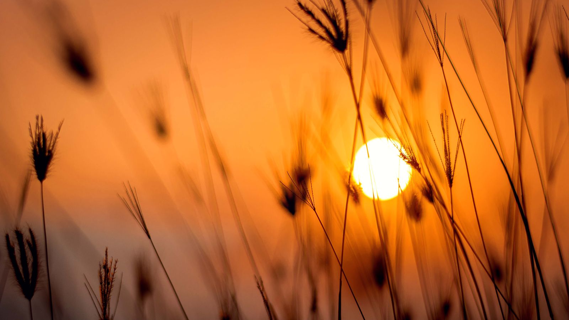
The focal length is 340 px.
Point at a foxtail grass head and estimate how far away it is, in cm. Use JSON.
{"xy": [447, 148], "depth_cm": 31.0}
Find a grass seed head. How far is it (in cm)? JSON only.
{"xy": [24, 262], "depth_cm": 35.3}
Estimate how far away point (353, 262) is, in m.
0.460
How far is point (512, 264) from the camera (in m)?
0.391
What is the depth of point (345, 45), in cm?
31.8
